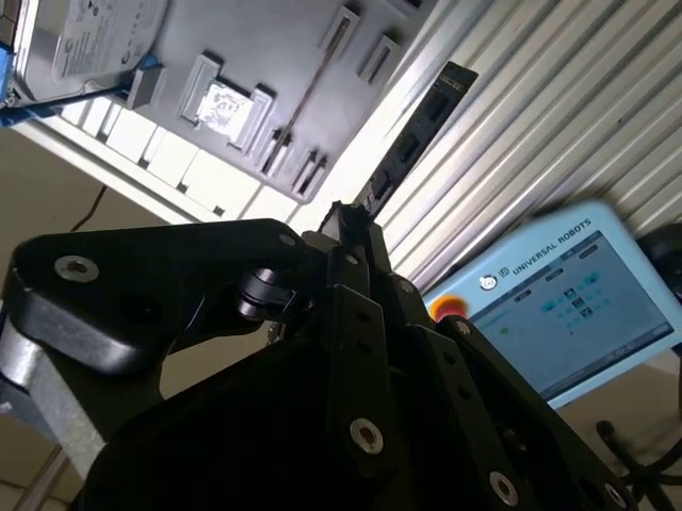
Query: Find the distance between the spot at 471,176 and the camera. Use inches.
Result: ~15.2 in
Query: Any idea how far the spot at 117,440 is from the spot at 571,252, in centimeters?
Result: ~41.8 cm
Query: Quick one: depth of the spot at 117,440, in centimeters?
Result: ~5.6 cm
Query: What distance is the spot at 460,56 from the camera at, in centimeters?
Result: ~33.7 cm
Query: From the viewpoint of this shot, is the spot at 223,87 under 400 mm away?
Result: yes
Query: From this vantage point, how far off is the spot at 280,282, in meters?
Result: ~0.105 m
